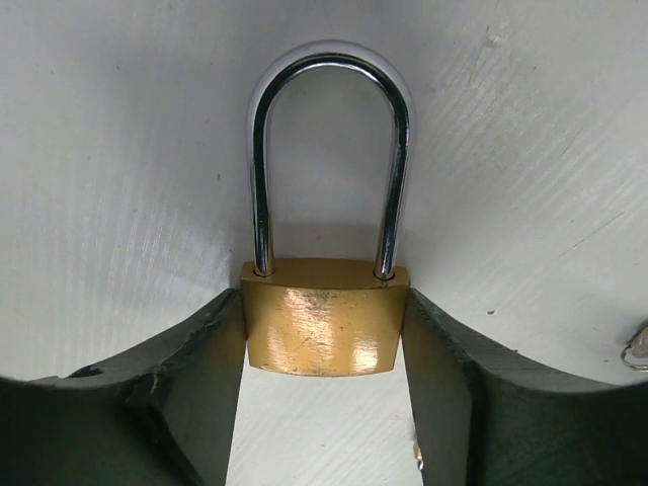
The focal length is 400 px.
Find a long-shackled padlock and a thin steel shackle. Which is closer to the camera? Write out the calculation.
Long-shackled padlock: at (322, 316), depth ≈ 13.1 cm
Thin steel shackle: at (311, 56), depth ≈ 9.8 cm
Depths: 9.8 < 13.1
Closer to the camera: thin steel shackle
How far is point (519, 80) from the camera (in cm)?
10.3
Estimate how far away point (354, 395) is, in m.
0.188
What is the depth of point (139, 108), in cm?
10.6
